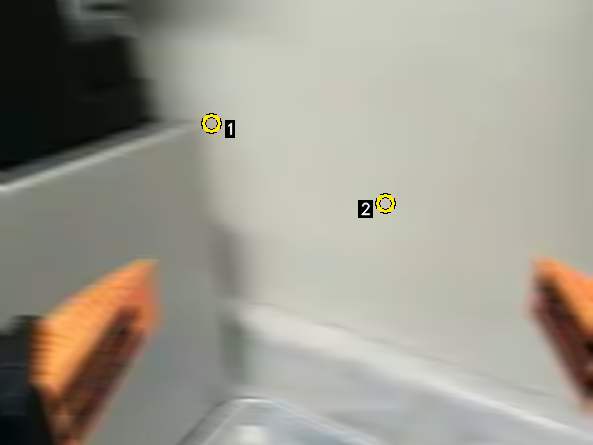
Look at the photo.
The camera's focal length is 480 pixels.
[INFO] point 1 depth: 49.0 centimetres.
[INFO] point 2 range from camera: 42.0 centimetres.
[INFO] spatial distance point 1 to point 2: 19.9 centimetres.
